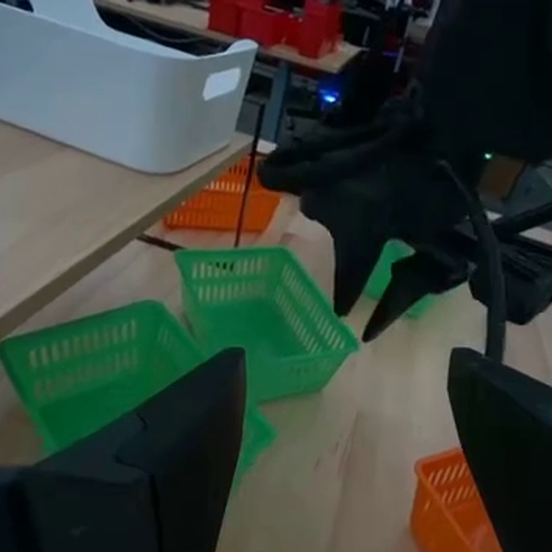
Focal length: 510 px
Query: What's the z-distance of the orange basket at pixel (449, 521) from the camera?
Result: 0.292 m
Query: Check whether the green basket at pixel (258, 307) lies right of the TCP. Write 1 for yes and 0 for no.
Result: 0
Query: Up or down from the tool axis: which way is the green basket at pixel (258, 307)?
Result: down
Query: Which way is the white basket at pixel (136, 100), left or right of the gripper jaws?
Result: left
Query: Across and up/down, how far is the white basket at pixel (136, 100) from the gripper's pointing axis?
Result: left: 0.120 m / up: 0.057 m
